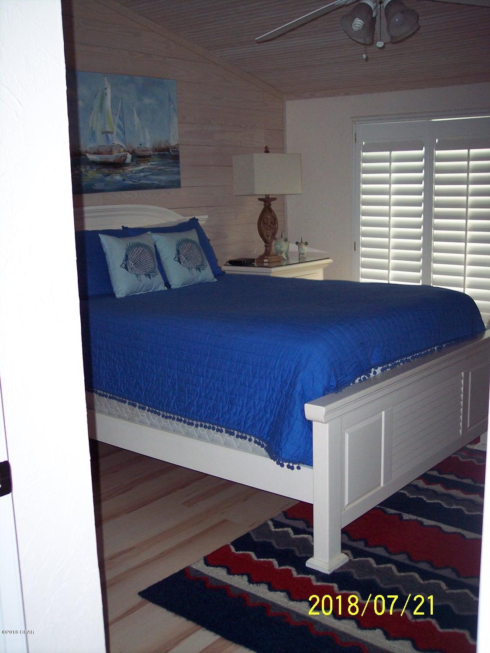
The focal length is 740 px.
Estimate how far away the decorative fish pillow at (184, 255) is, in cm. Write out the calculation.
Endpoints: (152, 233), (215, 279)
Real span: about 46.6 cm
Apparent span = sqrt((215 - 152)^2 + (279 - 233)^2) = 78 px
Depth = focal length * real span / apparent span = 740 * 46.6 / 78 = 442.1 cm
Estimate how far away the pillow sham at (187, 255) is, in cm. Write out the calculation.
Endpoints: (152, 234), (215, 279)
Real span: about 46.4 cm
Apparent span = sqrt((215 - 152)^2 + (279 - 234)^2) = 77 px
Depth = focal length * real span / apparent span = 740 * 46.4 / 77 = 445.9 cm
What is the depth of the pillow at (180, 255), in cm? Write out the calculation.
Endpoints: (152, 233), (215, 279)
Real span: about 46.6 cm
Apparent span = sqrt((215 - 152)^2 + (279 - 233)^2) = 78 px
Depth = focal length * real span / apparent span = 740 * 46.6 / 78 = 442.1 cm
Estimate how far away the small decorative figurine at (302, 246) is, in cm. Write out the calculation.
Endpoints: (300, 237), (305, 256)
Real span: about 14.8 cm
Apparent span = sqrt((305 - 300)^2 + (256 - 237)^2) = 20 px
Depth = focal length * real span / apparent span = 740 * 14.8 / 20 = 547.6 cm
